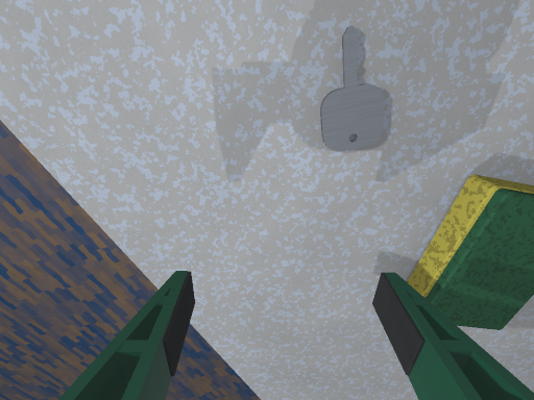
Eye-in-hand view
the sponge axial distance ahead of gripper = 3.4 cm
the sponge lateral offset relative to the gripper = 10.2 cm right
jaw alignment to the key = 3.2 cm right, 5.6 cm up
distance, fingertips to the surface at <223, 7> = 10.8 cm
